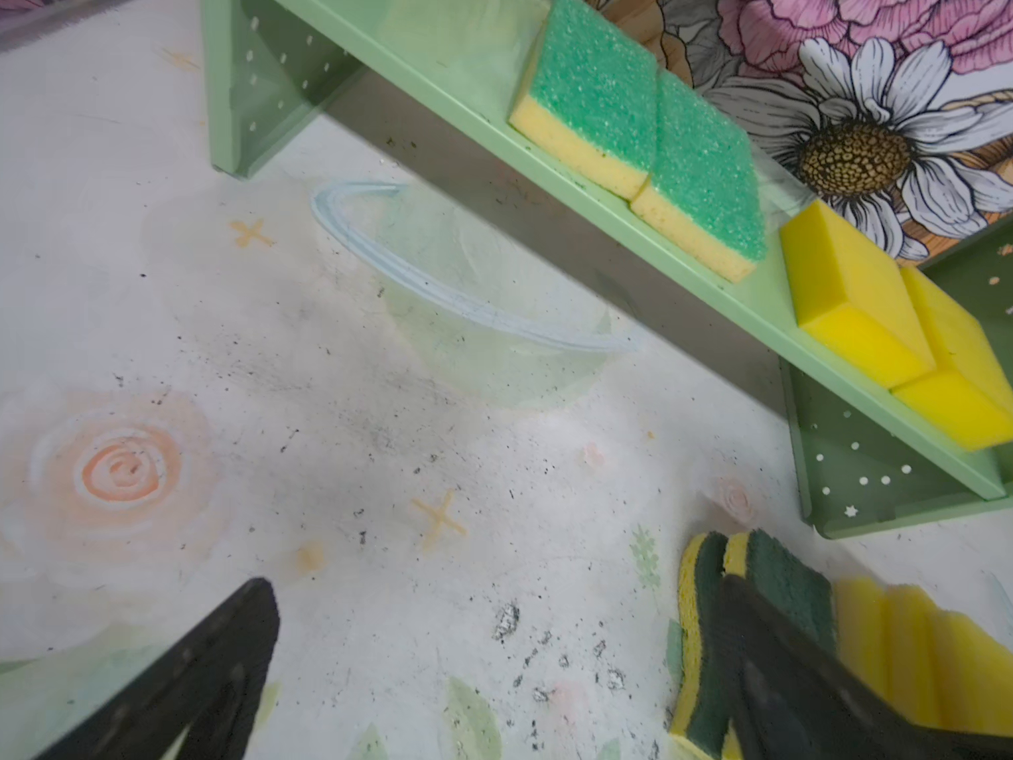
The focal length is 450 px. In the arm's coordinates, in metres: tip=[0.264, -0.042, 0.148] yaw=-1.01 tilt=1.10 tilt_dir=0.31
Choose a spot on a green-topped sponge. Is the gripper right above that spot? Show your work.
Green-topped sponge: pixel (586, 111)
Spot straight below the gripper: (352, 640)
Error right in the picture ~ 0.038 m
Error up in the picture ~ 0.177 m
Picture right, in the arm's axes = (cos(yaw), sin(yaw)) = (cos(-1.01), sin(-1.01)) = (0.532, -0.847)
Picture up, in the arm's axes = (-sin(yaw), cos(yaw)) = (0.847, 0.532)
Move = error right * picture right + error up * picture up = 0.038 * (0.532, -0.847) + 0.177 * (0.847, 0.532) = (0.170, 0.062) m
New position = tip + move = (0.264, -0.042) + (0.170, 0.062) = (0.434, 0.020) m
Distance to move = sqrt(0.170**2 + 0.062**2) = 0.181 m
Lined up (within 0.02 m)? 0.181 >= 0.02, so no
